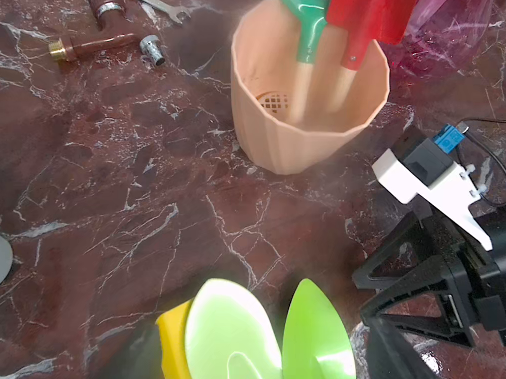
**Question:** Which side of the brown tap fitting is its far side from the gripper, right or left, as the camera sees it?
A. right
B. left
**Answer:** B

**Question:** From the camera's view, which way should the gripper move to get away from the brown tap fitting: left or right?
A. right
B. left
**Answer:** A

